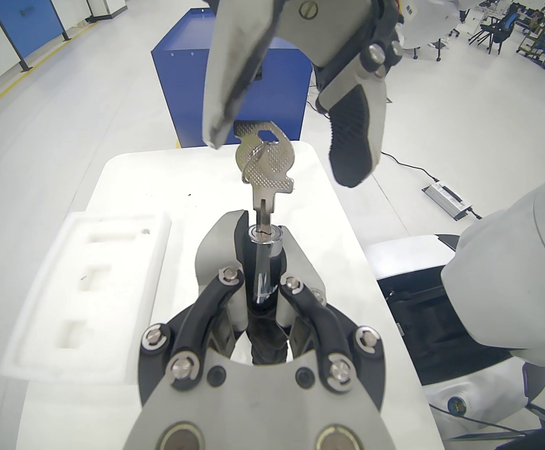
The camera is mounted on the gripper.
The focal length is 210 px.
depth at the keyhole at column 265, row 234: 0.097 metres
the table at column 125, row 179–the white foam tray at column 47, row 301 distance: 0.325 metres
camera-to-key at column 267, row 170 distance: 0.090 metres
the spot at column 69, row 199 camera range: 1.200 metres
the lock at column 263, row 275 camera range: 0.097 metres
the white foam tray at column 47, row 301 depth value: 0.297 metres
excess range of the spot at column 449, row 90 relative to the table at column 125, row 179: 2.023 metres
distance camera to the spot at column 186, row 89: 0.548 metres
